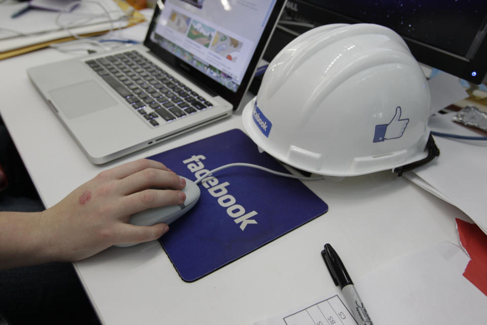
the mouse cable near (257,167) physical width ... 4 mm.
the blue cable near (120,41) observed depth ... 897 mm.
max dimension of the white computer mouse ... 118 mm.
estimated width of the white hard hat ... 232 mm.
